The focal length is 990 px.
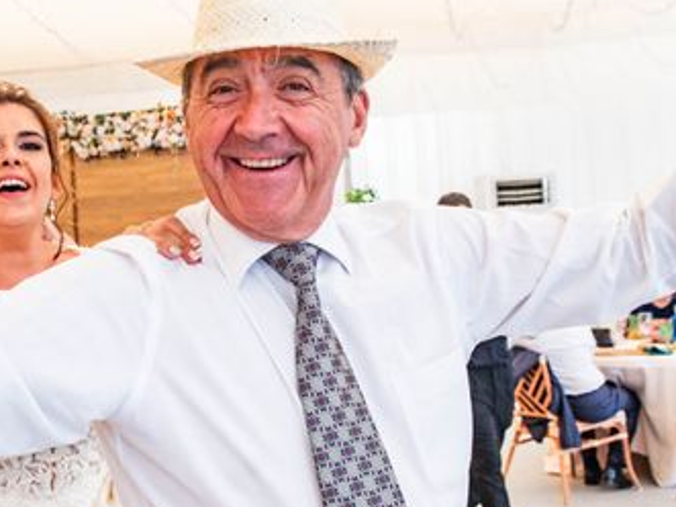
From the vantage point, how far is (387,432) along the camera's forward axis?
1285 millimetres

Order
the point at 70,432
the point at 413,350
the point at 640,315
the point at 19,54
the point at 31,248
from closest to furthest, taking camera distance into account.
the point at 70,432 → the point at 413,350 → the point at 31,248 → the point at 640,315 → the point at 19,54

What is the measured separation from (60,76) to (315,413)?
886cm

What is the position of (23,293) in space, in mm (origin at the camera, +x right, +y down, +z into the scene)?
(-366, 47, 1133)

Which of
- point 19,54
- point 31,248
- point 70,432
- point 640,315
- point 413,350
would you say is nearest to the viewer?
point 70,432

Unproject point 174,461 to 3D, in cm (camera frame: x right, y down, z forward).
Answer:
(-20, 25, 120)

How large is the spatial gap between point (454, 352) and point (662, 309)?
6.71 m

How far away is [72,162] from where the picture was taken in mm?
9193

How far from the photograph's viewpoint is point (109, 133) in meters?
9.16

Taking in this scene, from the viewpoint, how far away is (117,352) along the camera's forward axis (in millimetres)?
1166

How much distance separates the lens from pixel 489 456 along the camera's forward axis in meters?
4.57

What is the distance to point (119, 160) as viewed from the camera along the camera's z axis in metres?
9.15

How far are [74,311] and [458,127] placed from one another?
31.3ft

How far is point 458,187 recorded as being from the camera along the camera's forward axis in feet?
34.4

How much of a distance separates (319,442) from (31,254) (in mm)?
1184

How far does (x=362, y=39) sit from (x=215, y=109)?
0.22 m

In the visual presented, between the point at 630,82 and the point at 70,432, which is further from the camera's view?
the point at 630,82

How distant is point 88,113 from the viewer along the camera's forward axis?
9560 mm

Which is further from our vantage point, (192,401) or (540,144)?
(540,144)

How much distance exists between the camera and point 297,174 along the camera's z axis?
4.36ft

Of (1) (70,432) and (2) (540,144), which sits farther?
(2) (540,144)

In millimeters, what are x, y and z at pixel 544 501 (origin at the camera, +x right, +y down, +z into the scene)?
(1205, 1458, 5991)

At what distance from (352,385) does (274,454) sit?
130 mm
